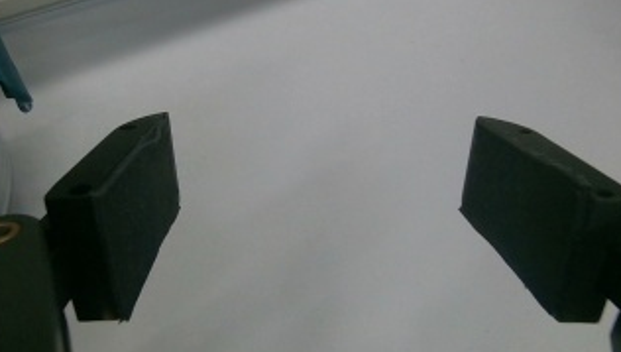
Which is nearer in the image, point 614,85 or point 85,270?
point 85,270

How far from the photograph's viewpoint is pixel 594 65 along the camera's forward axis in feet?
0.846

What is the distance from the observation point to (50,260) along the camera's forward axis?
0.227 ft

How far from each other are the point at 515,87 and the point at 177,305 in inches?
8.06

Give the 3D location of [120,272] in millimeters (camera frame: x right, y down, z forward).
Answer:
(-34, 17, 77)

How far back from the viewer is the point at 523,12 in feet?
0.886

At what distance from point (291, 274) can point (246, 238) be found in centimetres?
2.2

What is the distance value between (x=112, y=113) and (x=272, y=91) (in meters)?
0.074

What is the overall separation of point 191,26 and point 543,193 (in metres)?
0.189

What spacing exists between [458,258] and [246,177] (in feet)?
0.311

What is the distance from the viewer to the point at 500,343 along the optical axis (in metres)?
0.168

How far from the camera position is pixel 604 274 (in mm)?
80

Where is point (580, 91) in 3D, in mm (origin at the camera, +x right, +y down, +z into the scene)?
(153, -48, 245)

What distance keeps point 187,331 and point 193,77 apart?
11.5 cm

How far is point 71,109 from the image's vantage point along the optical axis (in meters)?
0.181

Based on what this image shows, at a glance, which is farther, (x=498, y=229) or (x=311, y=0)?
(x=311, y=0)

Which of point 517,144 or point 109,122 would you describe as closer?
point 517,144

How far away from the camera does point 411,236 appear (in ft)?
0.599

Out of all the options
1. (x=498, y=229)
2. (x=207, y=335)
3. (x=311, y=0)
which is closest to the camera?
(x=498, y=229)

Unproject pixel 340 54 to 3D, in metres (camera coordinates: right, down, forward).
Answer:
(0.016, -0.065, 0.226)

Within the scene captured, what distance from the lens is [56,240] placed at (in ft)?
0.235

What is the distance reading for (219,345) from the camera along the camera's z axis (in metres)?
0.149

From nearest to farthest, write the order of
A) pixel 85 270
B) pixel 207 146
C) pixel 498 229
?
pixel 85 270 < pixel 498 229 < pixel 207 146
